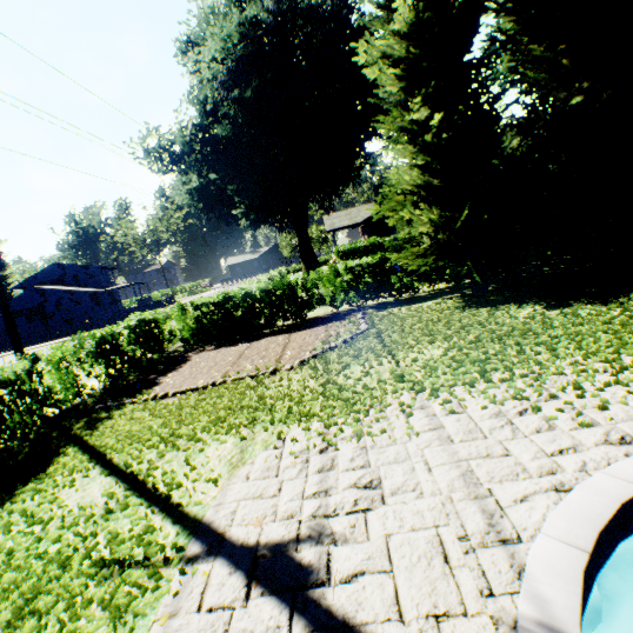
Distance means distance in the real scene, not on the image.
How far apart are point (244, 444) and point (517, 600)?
390cm

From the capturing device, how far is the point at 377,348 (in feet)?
28.5

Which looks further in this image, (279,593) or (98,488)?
(98,488)

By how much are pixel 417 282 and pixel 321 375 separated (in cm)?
729

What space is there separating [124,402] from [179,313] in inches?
225

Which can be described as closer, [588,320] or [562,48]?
[588,320]

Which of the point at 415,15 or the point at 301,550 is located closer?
the point at 301,550

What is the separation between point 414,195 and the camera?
465 inches

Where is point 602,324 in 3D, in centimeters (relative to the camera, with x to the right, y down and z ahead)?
(498, 11, 694)

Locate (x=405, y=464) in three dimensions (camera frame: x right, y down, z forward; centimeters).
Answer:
(97, 163, 437)

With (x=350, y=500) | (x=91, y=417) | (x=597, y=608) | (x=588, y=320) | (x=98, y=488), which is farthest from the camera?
(x=91, y=417)

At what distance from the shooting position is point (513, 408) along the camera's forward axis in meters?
4.99

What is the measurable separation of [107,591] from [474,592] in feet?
10.1

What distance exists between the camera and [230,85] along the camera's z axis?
20583 mm

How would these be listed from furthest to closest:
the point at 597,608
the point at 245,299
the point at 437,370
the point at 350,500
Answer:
the point at 245,299 → the point at 437,370 → the point at 350,500 → the point at 597,608

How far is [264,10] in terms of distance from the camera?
72.5ft

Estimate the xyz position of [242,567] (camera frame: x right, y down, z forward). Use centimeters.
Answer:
(-67, 221, 343)

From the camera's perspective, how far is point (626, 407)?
448 centimetres

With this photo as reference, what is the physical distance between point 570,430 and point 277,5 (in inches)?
1047

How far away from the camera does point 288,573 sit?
3.27 meters

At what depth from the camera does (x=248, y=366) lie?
1004cm

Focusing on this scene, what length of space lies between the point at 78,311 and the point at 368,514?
51.4 metres

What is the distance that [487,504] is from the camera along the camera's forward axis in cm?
354
